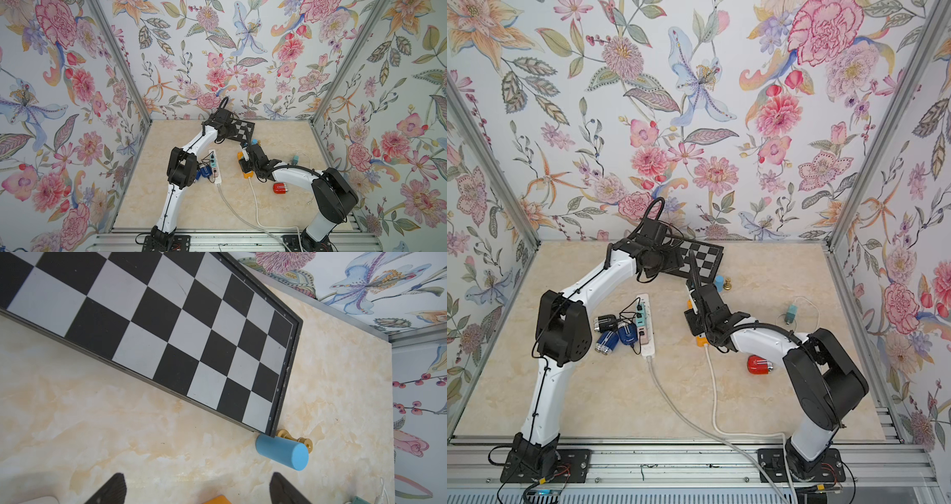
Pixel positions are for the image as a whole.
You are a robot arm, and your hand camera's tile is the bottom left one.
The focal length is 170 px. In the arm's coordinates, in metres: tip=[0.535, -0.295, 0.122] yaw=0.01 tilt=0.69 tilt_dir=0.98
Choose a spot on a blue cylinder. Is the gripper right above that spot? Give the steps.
Blue cylinder: pixel (282, 453)
Going straight down, the gripper lands at: (157, 442)
Gap right in the picture ≈ 0.139 m
Gap up in the picture ≈ -0.016 m
Picture right, in the arm's axes = (cos(yaw), sin(yaw)) = (cos(0.01), sin(0.01)) = (1.000, 0.010)
Picture up, in the arm's axes = (-sin(yaw), cos(yaw)) = (-0.010, 1.000)
Move = gap right · picture right + gap up · picture up = 0.139 · (1.000, 0.010) + (-0.016) · (-0.010, 1.000) = (0.139, -0.015) m
Target = tip + move = (0.535, -0.295) + (0.139, -0.015) = (0.674, -0.310) m
Length of the move = √(0.139² + (-0.015)²) = 0.140 m
Lined up (within 0.02 m)? 0.140 ≥ 0.02, so no
